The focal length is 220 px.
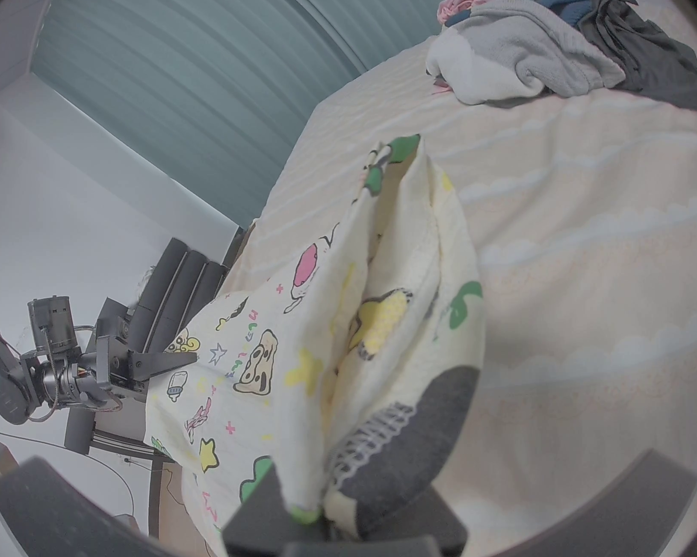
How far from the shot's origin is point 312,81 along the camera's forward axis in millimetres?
1027

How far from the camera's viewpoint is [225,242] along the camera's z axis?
184.3 cm

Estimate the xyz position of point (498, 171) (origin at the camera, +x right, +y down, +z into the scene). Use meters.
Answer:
(0.134, -0.095, 0.165)

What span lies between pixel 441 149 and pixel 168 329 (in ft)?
5.810

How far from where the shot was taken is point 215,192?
1.665m

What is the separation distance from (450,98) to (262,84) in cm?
135.3

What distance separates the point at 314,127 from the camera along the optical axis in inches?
27.21

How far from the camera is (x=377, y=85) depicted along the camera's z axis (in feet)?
1.762

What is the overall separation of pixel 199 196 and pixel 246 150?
0.671 meters

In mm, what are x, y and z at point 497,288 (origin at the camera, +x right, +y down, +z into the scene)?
(94, 6, 126)

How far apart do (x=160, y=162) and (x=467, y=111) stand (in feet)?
6.896

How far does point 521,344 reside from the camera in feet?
0.336

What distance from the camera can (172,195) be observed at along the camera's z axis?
1.443m

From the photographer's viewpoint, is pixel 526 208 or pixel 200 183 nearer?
pixel 526 208

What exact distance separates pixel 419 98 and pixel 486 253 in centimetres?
36.4

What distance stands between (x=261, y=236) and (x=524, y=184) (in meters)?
0.430

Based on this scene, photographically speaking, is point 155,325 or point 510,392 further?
point 155,325

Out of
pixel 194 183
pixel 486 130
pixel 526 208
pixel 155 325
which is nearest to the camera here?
pixel 526 208

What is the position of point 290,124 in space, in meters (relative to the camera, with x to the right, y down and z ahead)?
(-0.376, -1.030, 1.266)

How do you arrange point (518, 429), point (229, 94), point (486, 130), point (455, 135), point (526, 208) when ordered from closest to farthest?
point (518, 429)
point (526, 208)
point (486, 130)
point (455, 135)
point (229, 94)

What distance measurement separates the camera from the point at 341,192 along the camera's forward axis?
313mm

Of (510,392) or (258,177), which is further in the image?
(258,177)

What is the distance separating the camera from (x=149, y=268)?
1269 mm
